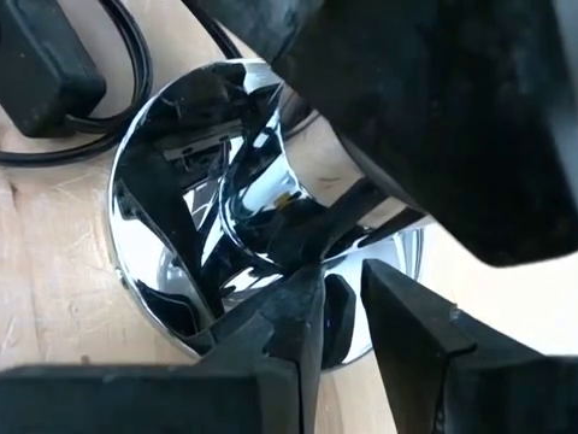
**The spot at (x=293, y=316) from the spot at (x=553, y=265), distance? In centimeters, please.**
15.1

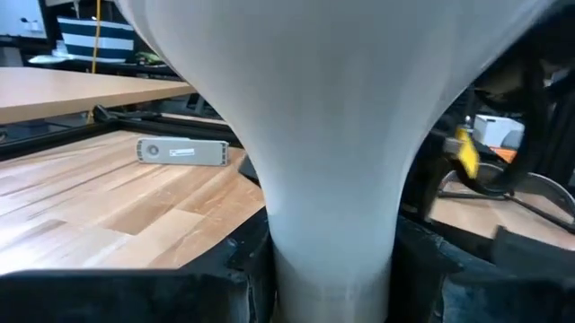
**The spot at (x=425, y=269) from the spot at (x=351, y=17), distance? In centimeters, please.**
5.2

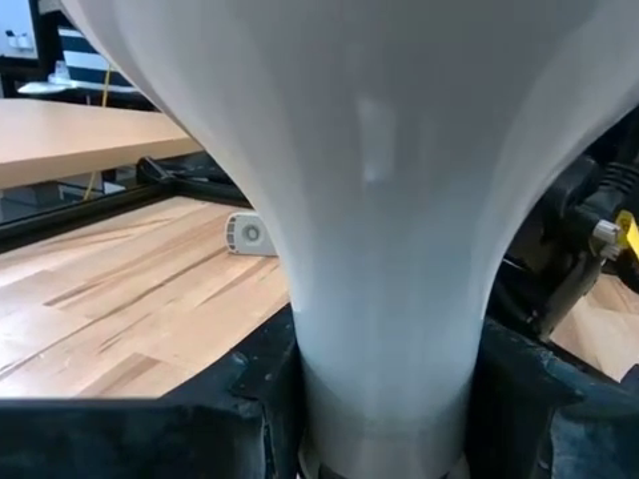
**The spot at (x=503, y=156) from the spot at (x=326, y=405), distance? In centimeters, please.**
5.1

